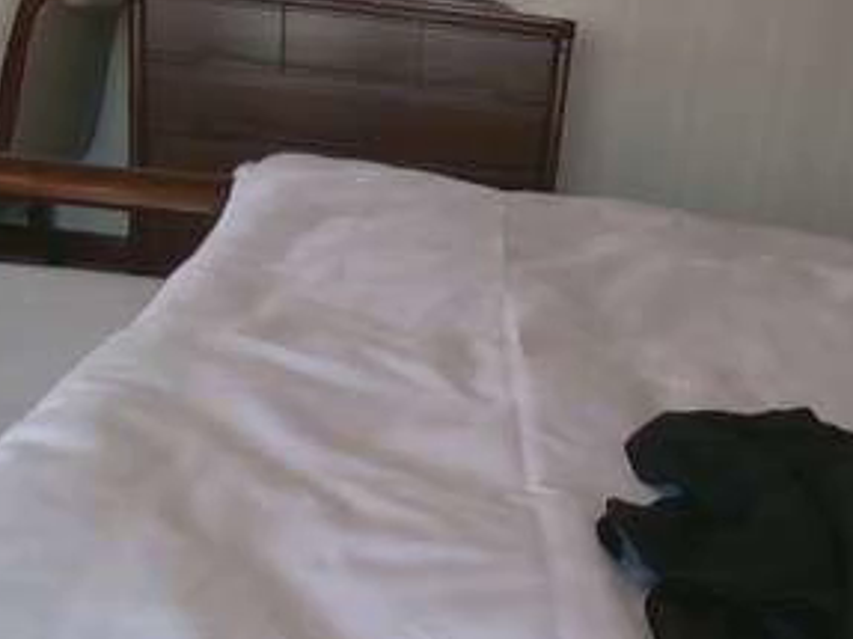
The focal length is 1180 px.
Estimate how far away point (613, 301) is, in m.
1.083
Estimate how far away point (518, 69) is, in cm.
311.0
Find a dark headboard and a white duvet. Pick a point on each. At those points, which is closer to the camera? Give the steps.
Dark headboard: pixel (257, 66), depth ≈ 305.8 cm
White duvet: pixel (301, 506), depth ≈ 56.8 cm
Compare the depths: 56.8 < 305.8
Closer: white duvet
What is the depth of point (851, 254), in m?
1.614
